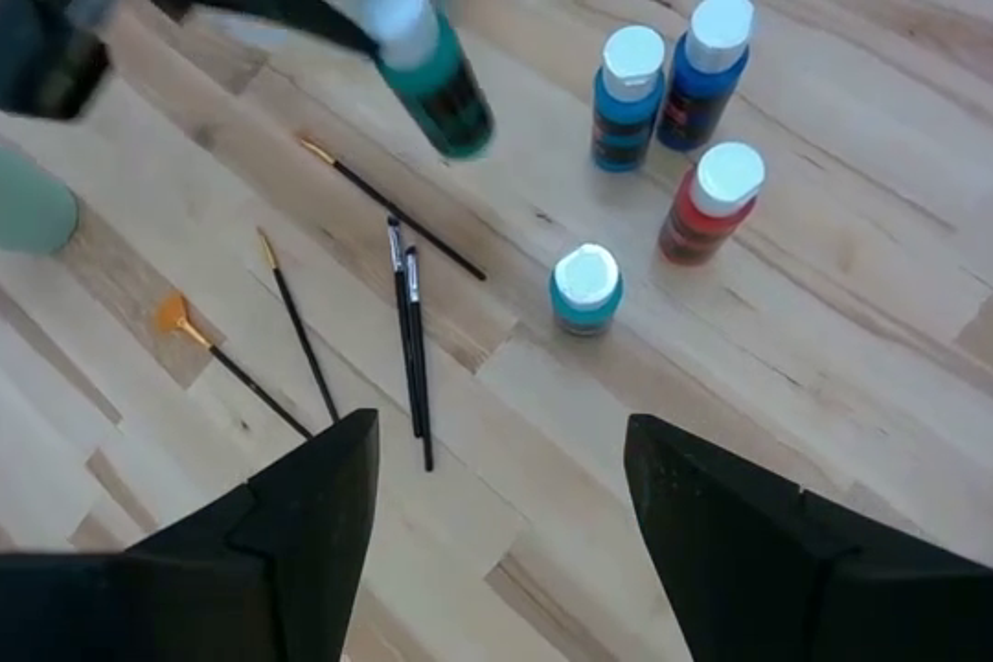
From the camera's view, the bottles is located, with respect to the hand, on the right.
To place the brushes at the bottles, the robot would have to move it horizontally to the right in the image.
